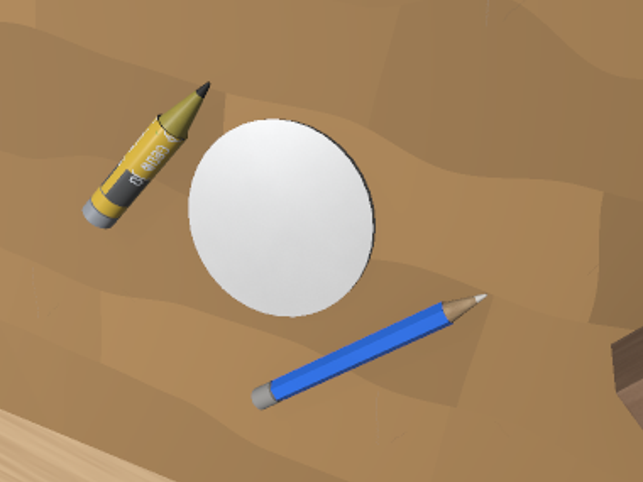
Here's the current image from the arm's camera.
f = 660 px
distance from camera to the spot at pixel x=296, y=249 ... 11.5 inches.
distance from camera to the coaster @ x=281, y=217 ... 11.5 inches.
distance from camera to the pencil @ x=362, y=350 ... 11.2 inches.
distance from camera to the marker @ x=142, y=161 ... 11.8 inches.
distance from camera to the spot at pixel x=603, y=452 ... 10.4 inches.
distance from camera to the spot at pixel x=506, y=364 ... 10.7 inches.
